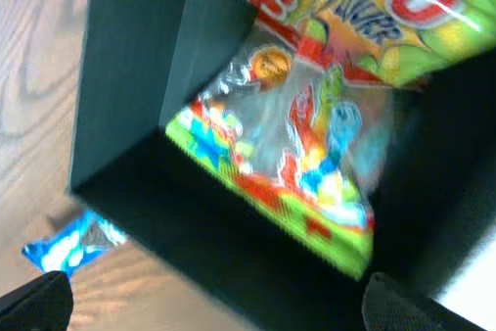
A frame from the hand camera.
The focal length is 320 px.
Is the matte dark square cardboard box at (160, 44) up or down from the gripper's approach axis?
Move the gripper up.

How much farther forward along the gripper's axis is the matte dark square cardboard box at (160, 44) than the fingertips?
Estimated 16.7cm.

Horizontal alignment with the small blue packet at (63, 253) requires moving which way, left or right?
From what I can see, left.

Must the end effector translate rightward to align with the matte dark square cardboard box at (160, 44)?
Nope.

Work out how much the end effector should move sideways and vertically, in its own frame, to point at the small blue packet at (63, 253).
It's 14.3cm left and 12.4cm down in the gripper's frame.

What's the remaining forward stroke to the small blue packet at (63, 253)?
Looks like 16.6cm.

